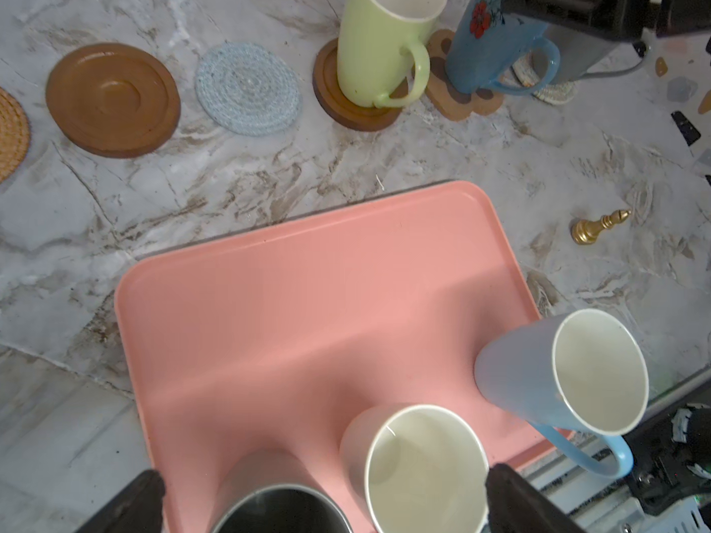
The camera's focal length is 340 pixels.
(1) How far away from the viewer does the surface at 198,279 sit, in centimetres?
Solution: 28.7 centimetres.
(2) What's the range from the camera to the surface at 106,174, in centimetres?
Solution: 29.2 centimetres.
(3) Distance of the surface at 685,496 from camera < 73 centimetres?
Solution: Yes.
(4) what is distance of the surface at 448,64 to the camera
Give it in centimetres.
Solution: 43.6 centimetres.
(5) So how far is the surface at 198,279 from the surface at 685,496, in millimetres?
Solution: 521 millimetres.
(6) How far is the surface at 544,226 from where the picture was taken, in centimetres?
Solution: 42.8 centimetres.
